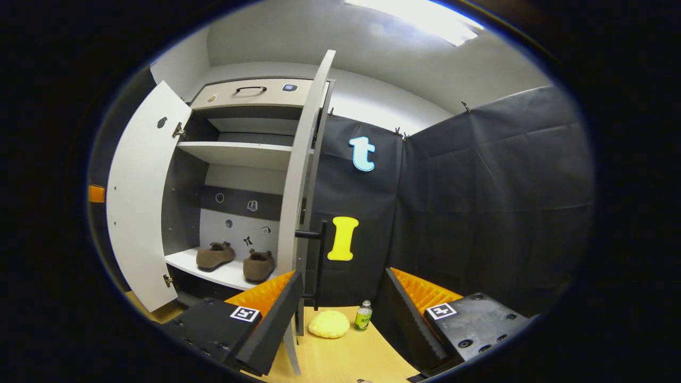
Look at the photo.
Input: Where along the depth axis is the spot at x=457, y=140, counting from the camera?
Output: 73.7 centimeters
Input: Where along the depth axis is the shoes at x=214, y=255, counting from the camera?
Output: 42.7 centimeters
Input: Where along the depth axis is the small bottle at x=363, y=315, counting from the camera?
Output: 53.2 centimeters
